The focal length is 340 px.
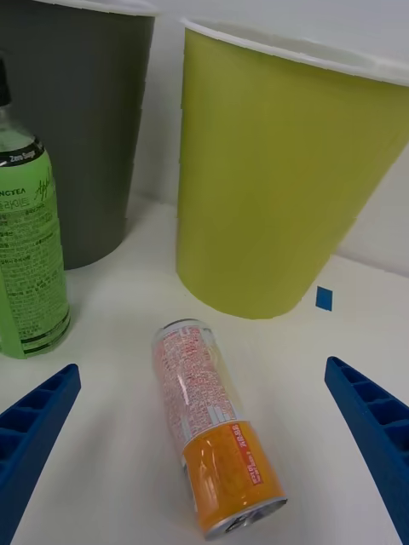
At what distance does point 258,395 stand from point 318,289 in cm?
17.3

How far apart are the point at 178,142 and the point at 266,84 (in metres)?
0.248

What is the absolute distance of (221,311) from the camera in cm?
34.5

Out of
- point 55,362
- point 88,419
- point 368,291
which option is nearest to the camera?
point 88,419

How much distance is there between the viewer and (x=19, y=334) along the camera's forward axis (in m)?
0.244

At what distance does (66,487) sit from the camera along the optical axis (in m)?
0.207

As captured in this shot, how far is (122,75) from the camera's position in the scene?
256 mm

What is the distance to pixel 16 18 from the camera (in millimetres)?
194

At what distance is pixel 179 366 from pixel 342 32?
1.159ft

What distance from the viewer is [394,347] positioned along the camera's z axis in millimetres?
349

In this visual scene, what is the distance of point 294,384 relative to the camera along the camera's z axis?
0.293m

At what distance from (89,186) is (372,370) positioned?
31.7 cm

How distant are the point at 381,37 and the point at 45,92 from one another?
315 mm

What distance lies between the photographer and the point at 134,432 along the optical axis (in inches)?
9.41

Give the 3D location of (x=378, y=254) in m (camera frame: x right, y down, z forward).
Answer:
(0.239, -0.026, 0.453)

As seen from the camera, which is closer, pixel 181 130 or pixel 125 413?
pixel 125 413

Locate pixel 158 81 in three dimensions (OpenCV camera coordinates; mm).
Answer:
(-53, -226, 390)

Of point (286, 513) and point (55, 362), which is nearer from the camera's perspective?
point (286, 513)

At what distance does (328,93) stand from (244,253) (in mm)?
136

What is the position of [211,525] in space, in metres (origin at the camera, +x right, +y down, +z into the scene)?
(0.004, 0.133, 0.174)

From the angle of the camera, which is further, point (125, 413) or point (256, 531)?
point (125, 413)

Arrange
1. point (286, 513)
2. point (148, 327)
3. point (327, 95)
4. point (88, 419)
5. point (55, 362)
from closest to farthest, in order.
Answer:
point (327, 95)
point (286, 513)
point (88, 419)
point (55, 362)
point (148, 327)

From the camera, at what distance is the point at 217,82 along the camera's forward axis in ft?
0.708
